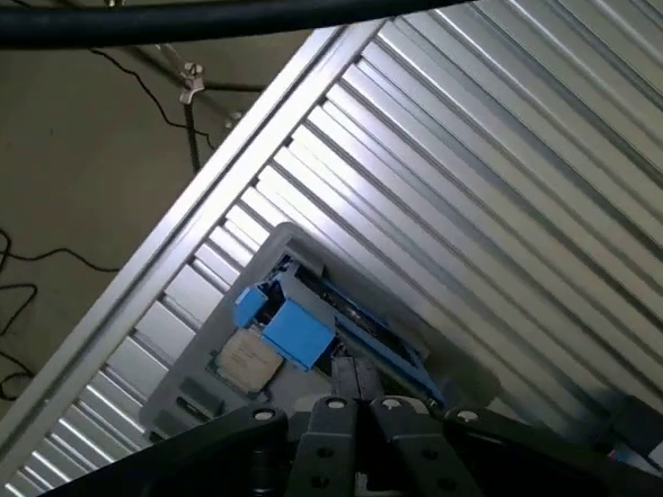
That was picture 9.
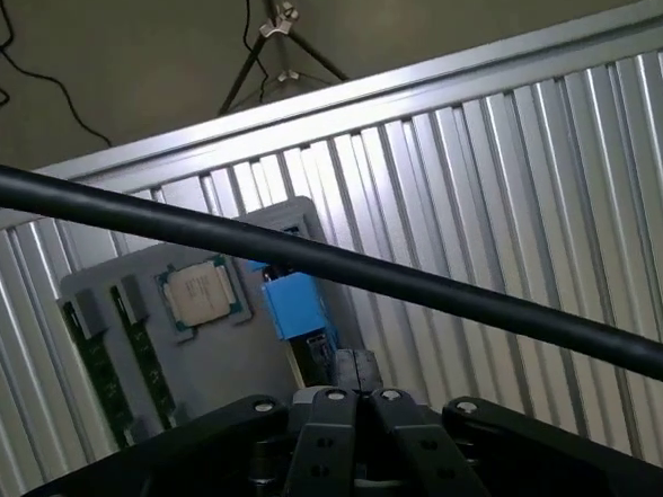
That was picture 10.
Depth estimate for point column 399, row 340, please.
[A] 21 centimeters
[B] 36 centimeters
B
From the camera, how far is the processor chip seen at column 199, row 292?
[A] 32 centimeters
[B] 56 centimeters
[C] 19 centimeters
A
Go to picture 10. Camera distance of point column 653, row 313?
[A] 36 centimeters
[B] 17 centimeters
A
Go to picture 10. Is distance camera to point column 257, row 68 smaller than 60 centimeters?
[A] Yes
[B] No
B
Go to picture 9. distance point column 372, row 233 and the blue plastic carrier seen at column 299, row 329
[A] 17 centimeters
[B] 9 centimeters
A
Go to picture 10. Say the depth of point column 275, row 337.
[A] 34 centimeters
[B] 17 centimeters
A
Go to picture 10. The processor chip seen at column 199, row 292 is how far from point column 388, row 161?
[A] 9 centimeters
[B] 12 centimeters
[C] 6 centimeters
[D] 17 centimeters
D
